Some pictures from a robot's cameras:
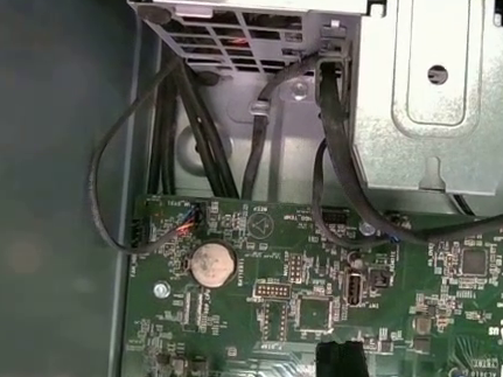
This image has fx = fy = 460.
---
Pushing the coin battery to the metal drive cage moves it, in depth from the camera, closer
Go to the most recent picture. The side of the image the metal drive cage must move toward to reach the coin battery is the left.
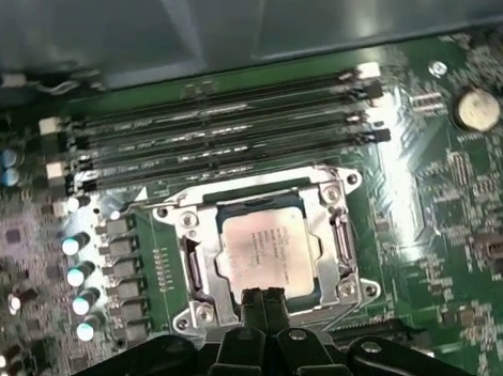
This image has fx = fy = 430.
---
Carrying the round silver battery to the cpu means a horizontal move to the left in the frame.
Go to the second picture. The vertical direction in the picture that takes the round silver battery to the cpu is down.
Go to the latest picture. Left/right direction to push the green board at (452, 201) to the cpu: left.
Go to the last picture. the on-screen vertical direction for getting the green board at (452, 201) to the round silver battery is up
